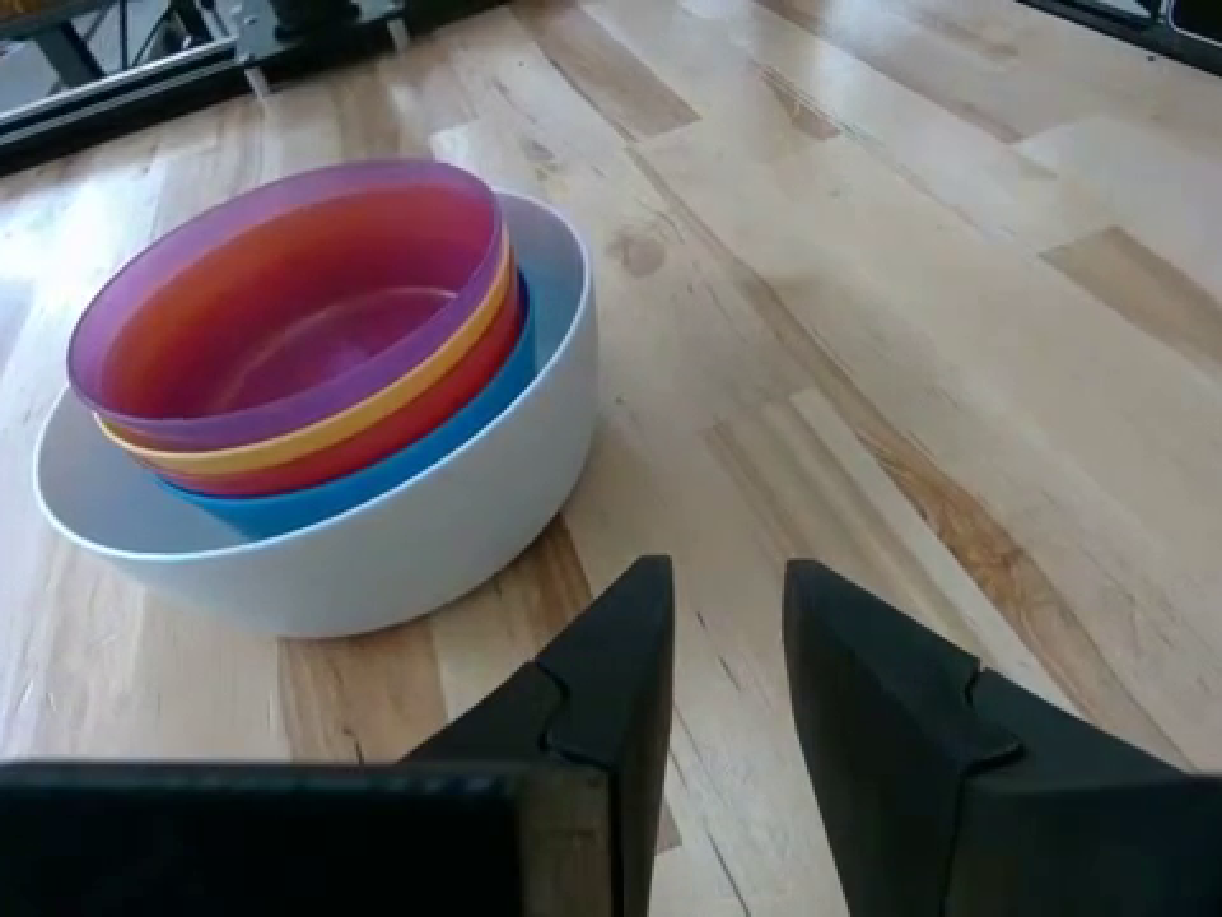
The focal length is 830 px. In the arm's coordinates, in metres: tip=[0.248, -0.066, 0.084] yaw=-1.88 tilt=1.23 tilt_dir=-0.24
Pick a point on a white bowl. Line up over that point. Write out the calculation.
White bowl: at (423, 510)
Spot straight below the gripper: (799, 887)
Gap right in the picture: about -0.073 m
Gap up in the picture: about 0.069 m
Picture right, in the arm's axes = (cos(yaw), sin(yaw)) = (cos(-1.88), sin(-1.88)) = (-0.304, -0.953)
Picture up, in the arm's axes = (-sin(yaw), cos(yaw)) = (0.953, -0.304)
Move = gap right * picture right + gap up * picture up = -0.073 * (-0.304, -0.953) + 0.069 * (0.953, -0.304) = (0.088, 0.049) m
Target = tip + move = (0.248, -0.066) + (0.088, 0.049) = (0.336, -0.017) m
Distance to move = sqrt(0.088^2 + 0.049^2) = 0.101 m
Lined up already (within 0.02 m)? 0.101 >= 0.02, so no
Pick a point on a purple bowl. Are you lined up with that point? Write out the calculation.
Purple bowl: at (286, 304)
Spot straight below the gripper: (799, 887)
Gap right in the picture: about -0.140 m
Gap up in the picture: about 0.171 m
Picture right, in the arm's axes = (cos(yaw), sin(yaw)) = (cos(-1.88), sin(-1.88)) = (-0.304, -0.953)
Picture up, in the arm's axes = (-sin(yaw), cos(yaw)) = (0.953, -0.304)
Move = gap right * picture right + gap up * picture up = -0.140 * (-0.304, -0.953) + 0.171 * (0.953, -0.304) = (0.206, 0.081) m
Target = tip + move = (0.248, -0.066) + (0.206, 0.081) = (0.454, 0.015) m
Distance to move = sqrt(0.206^2 + 0.081^2) = 0.221 m
Lined up (within 0.02 m)? 0.221 >= 0.02, so no
